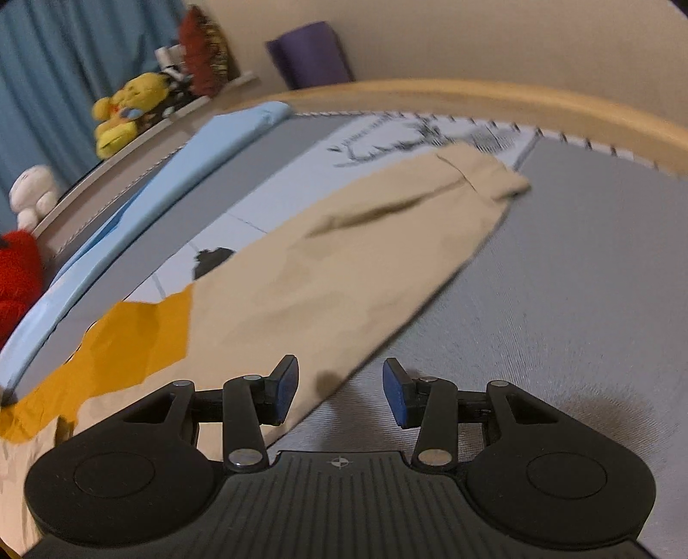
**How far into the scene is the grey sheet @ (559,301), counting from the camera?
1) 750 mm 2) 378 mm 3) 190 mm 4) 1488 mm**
3

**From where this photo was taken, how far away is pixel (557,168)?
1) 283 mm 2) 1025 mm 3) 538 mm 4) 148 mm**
1

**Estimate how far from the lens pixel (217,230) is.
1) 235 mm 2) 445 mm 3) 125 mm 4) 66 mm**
2

